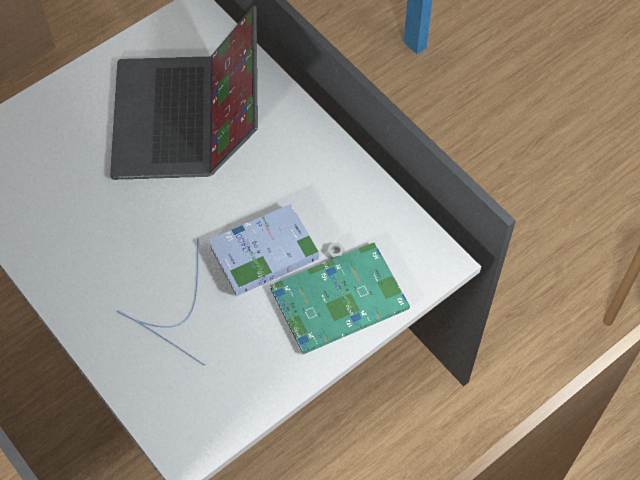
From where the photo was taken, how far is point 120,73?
8.709 ft

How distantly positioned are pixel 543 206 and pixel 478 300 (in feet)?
2.547

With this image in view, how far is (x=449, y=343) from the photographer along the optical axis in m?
2.956

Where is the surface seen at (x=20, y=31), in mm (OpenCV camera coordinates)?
(-904, -630, 3459)

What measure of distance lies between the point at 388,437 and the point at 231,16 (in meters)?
1.154

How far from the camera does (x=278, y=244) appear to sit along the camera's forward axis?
2408 mm

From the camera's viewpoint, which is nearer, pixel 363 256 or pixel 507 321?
pixel 363 256

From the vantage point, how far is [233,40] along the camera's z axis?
2.582 metres

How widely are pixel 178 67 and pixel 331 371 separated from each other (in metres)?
0.835

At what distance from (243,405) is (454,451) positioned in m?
0.890

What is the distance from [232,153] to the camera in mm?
2450

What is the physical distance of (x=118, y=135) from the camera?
8.429 feet

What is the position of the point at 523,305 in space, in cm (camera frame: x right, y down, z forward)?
(56.4, 18.1, 317.4)

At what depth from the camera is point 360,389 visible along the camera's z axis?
10.016 ft

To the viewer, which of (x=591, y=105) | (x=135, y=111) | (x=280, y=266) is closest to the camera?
(x=280, y=266)

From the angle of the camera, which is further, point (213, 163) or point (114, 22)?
point (114, 22)

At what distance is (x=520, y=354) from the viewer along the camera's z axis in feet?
10.177
